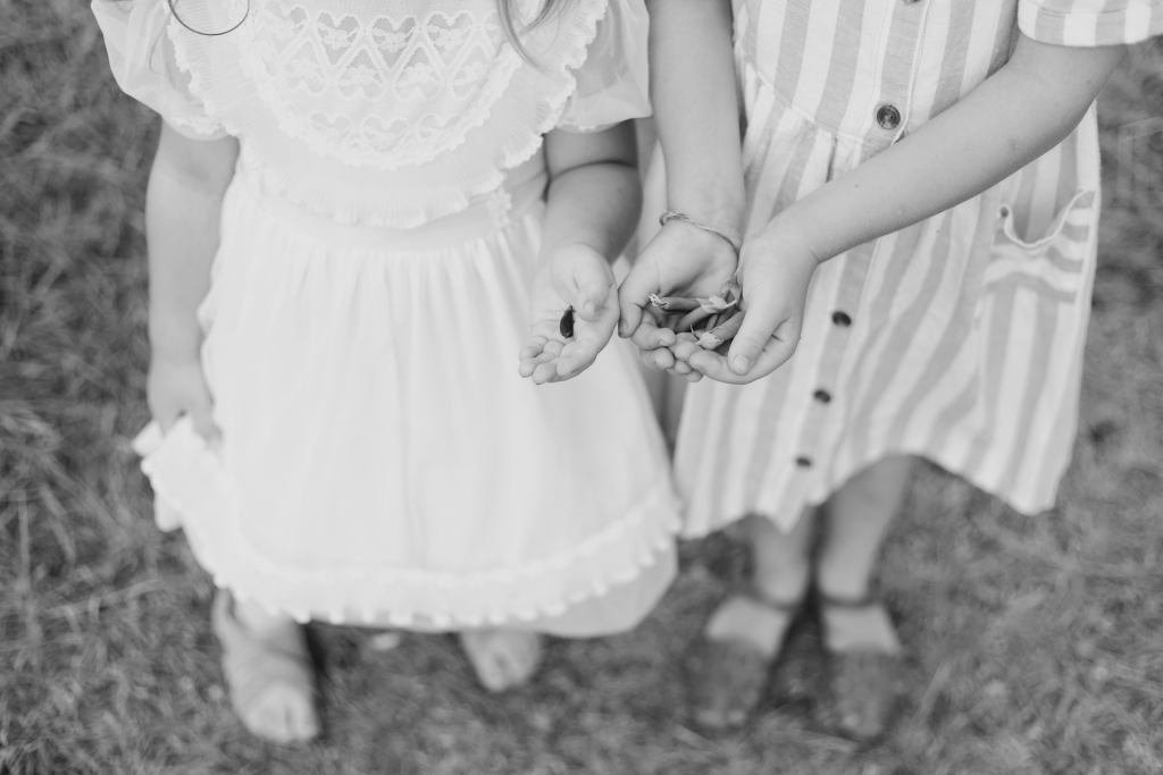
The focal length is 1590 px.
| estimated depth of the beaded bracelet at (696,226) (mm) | 916 |
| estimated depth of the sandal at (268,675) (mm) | 1204 |
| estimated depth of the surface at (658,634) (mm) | 1291 |
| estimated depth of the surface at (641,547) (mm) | 1073 |
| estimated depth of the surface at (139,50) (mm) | 894 |
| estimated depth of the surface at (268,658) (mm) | 1209 |
